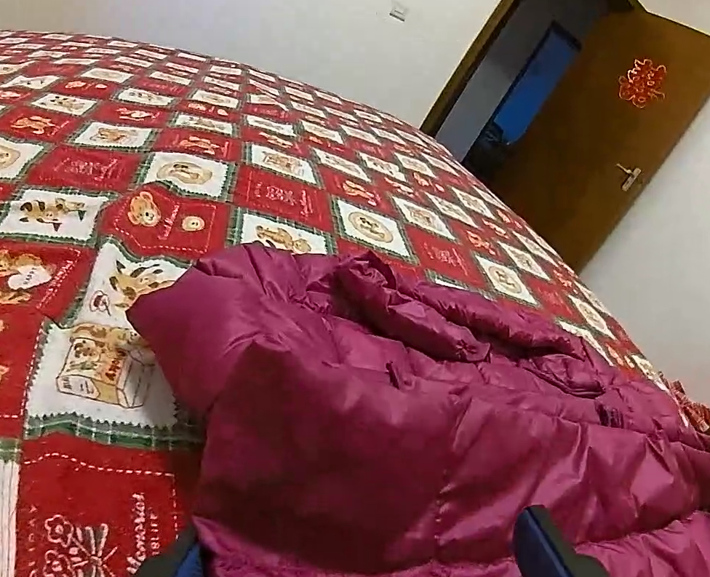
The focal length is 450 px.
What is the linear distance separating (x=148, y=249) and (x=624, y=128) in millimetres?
2403

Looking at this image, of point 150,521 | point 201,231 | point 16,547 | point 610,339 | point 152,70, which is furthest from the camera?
point 152,70

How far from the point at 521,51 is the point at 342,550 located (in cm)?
424.7

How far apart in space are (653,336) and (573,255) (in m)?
0.609

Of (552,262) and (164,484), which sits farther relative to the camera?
(552,262)

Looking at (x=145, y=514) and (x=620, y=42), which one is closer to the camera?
(x=145, y=514)

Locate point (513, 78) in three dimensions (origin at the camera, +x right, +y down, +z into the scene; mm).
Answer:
(1365, -1970, 3586)

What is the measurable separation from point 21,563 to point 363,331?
19.9 cm

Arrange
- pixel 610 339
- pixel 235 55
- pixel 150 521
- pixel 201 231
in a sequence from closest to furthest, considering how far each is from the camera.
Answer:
pixel 150 521 → pixel 201 231 → pixel 610 339 → pixel 235 55

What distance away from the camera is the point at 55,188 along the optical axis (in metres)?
0.286

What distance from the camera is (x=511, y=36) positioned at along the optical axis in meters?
3.319

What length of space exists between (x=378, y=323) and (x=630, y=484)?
0.167m

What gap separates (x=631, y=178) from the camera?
1.884 meters

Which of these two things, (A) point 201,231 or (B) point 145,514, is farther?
(A) point 201,231

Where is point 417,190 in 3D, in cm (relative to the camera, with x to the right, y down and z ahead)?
(9.1, -14.8, 66.1)

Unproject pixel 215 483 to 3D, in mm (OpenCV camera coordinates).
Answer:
(-41, 54, 116)

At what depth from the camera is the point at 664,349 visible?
5.379ft

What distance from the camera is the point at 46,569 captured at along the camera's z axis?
10.0 cm

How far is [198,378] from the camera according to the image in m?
0.154

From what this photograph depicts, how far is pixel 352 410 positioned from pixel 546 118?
2.778 m

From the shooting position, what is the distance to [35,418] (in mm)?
144

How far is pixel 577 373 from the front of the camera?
0.973ft

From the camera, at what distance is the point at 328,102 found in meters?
1.026
